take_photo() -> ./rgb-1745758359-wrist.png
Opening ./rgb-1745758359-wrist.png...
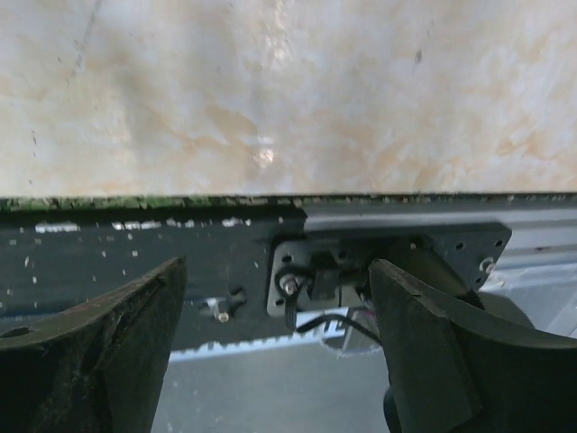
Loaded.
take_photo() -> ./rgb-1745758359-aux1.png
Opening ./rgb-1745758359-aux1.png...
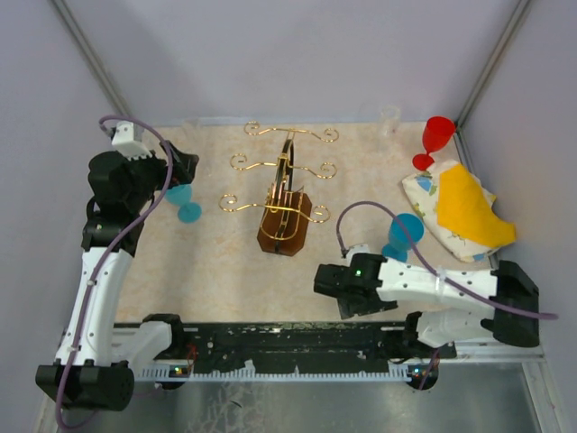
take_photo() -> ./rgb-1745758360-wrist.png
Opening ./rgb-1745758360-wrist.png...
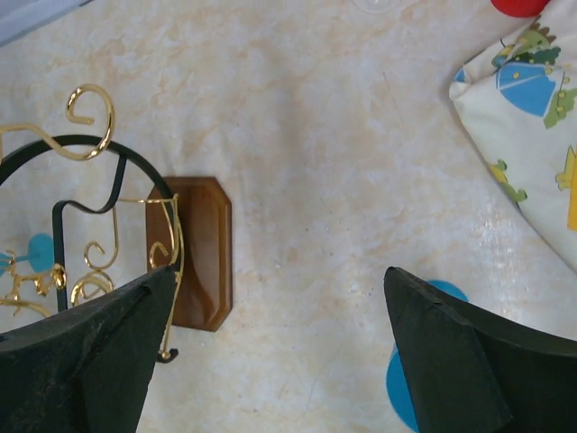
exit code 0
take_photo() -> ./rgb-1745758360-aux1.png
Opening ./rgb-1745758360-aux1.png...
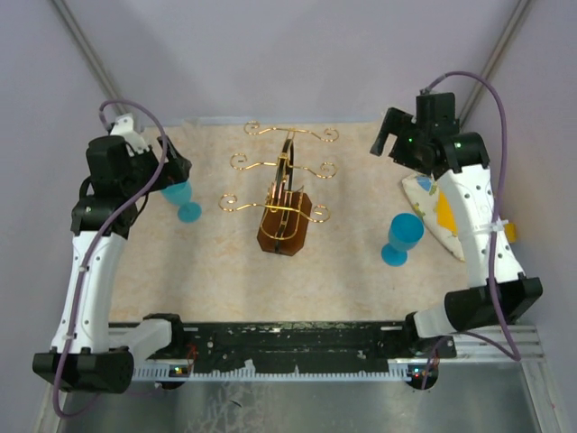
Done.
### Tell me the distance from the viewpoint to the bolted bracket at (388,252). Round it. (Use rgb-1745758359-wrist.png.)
I'd say 10 in.

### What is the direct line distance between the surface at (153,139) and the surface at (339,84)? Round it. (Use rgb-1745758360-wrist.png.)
About 11 in apart.

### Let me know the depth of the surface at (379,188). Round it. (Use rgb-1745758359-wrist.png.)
It's about 9 in away.

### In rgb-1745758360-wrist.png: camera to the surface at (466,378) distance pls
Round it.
Roughly 3 in.

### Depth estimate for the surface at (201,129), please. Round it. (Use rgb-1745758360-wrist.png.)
Looks like 19 in.

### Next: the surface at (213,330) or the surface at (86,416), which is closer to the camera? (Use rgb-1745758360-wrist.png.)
The surface at (86,416) is the nearer one.

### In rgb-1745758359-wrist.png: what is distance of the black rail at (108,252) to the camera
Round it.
8 in or so.

